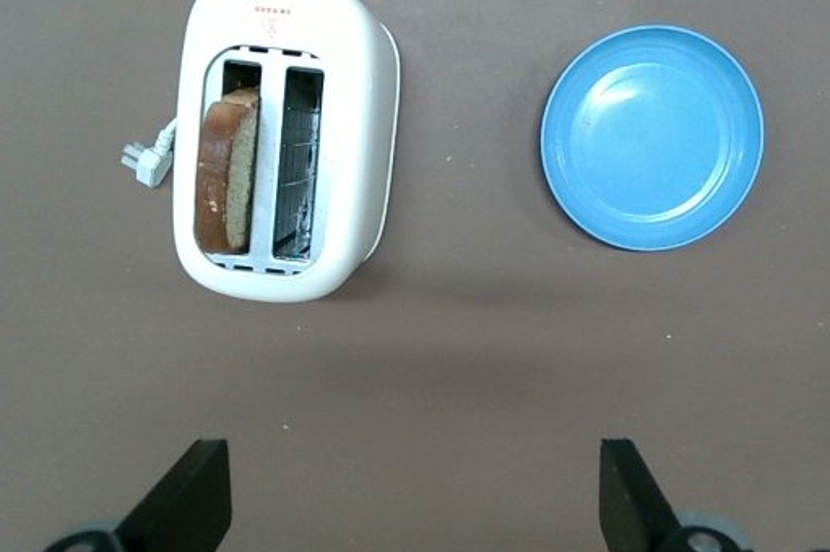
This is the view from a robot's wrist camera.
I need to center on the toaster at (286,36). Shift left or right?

Left

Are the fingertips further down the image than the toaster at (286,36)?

Yes

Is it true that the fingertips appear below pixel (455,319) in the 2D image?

Yes

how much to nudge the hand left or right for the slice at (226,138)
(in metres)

Left: 0.126 metres

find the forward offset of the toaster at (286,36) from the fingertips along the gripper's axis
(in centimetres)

~25.2 centimetres

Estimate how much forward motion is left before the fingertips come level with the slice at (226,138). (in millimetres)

~216 millimetres

